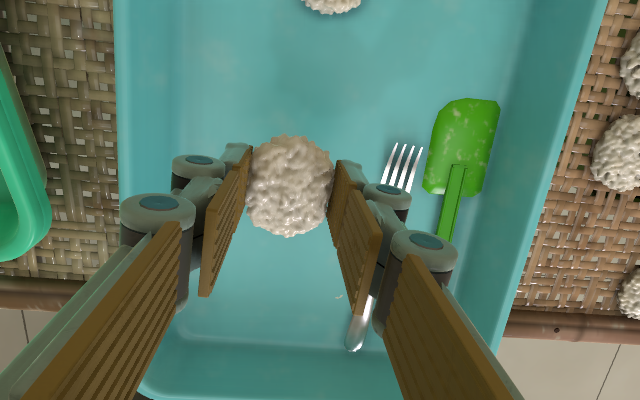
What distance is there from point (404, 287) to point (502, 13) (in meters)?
0.239

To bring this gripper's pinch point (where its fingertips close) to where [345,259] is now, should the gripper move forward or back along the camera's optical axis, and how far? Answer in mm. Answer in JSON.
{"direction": "back", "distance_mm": 35}

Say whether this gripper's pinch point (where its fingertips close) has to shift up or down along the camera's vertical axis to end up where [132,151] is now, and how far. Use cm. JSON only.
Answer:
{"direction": "up", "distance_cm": 2.8}

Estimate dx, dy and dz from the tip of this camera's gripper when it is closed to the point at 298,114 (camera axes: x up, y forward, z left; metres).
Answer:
(0.058, 0.093, 0.001)

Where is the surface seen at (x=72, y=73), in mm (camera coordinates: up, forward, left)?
(85, 281, 166)

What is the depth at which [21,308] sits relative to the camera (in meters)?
0.335

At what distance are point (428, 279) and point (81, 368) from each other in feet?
0.263

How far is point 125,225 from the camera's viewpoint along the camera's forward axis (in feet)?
0.380

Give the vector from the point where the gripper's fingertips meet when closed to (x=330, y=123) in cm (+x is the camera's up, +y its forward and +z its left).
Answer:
(5.3, 9.7, -2.1)

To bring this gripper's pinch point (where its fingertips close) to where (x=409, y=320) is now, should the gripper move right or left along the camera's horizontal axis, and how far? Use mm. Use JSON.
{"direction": "right", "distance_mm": 38}

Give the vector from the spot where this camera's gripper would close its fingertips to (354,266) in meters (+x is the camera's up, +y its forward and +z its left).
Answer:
(-0.025, -0.051, -0.026)

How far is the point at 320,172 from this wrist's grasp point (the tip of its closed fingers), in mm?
21

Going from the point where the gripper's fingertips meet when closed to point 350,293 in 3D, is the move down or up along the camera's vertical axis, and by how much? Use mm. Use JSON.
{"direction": "down", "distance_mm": 35}

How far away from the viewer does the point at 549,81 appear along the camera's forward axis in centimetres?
27.0

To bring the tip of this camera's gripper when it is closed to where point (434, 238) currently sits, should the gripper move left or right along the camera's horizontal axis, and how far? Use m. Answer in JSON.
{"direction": "right", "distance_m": 0.051}

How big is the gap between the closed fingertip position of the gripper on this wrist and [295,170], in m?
0.016

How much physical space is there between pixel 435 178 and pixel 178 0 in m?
0.212

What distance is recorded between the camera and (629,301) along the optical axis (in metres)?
0.364

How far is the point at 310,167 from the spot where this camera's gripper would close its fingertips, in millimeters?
19

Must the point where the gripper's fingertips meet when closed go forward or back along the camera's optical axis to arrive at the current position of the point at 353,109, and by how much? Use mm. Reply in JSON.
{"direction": "forward", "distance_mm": 95}
